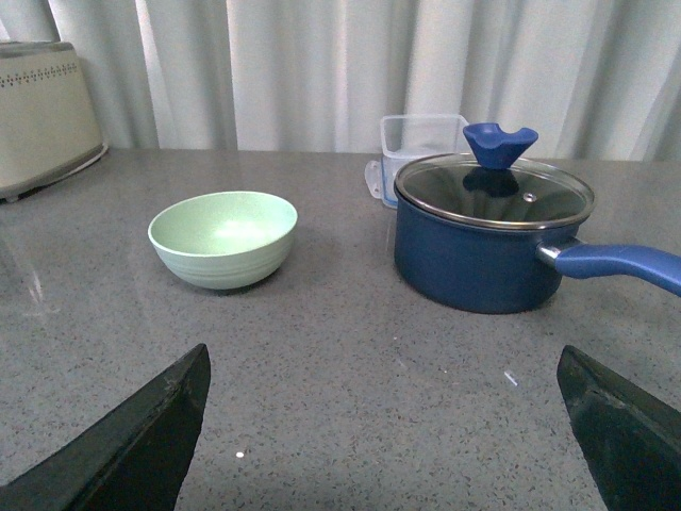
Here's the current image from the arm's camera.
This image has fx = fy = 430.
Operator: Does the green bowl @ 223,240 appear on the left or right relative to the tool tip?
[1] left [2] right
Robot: 1
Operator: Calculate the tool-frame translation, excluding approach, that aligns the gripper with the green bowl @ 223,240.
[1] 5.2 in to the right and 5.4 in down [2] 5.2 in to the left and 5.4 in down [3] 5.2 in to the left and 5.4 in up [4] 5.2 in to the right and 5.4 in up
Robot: 2
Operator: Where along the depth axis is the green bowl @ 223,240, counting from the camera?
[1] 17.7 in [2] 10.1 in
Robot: 1
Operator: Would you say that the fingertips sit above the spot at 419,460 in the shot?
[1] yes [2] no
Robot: 1
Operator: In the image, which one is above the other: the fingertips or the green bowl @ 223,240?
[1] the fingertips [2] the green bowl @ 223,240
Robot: 2
